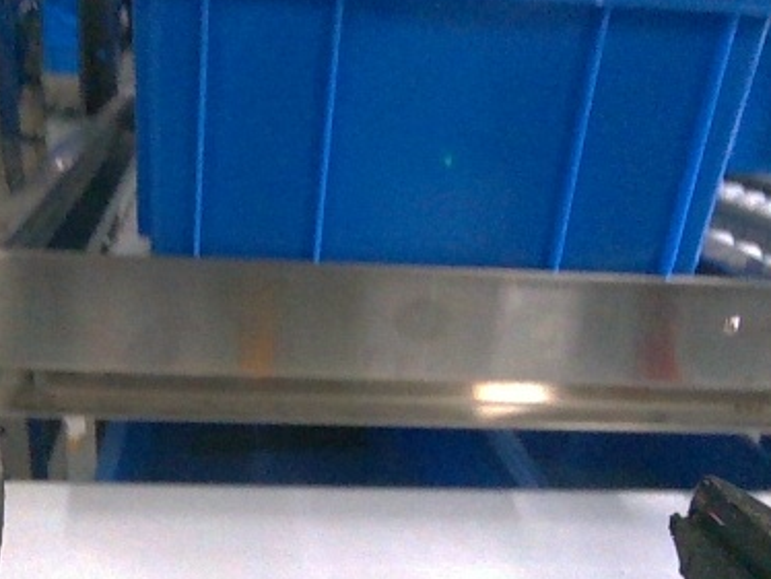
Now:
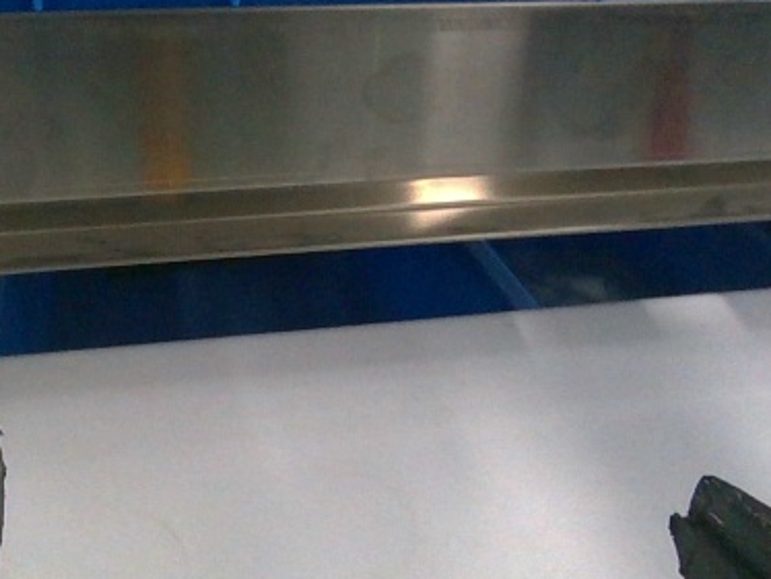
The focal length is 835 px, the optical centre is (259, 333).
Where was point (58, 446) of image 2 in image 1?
[161, 548]
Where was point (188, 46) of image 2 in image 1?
[283, 284]
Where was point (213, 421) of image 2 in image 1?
[275, 543]
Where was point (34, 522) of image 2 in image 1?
out of view
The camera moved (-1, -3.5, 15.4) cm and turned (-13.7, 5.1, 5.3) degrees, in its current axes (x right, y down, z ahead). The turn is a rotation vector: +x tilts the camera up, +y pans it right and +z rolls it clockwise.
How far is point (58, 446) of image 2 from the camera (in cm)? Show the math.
In image 1: (161, 548)
Lens distortion: small
Without the rotation = (161, 548) rotated by (13.7, -5.1, -5.3) degrees = (100, 357)
Parallax in y = 357 - 446 = -89 px
Pixels from centre = 357 - 333 = 24 px
Depth = (focal length * move down - pixels from centre * move ahead) / parallax = (835 * (-3.5) - 24 * 15.4) / (-89) = (-2922.5 - 369.6) / (-89) = -3292.1 / (-89) = 37.0 cm
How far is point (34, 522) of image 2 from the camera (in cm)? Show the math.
In image 1: out of view, so can't triangulate
Depth ~ 34.9 cm
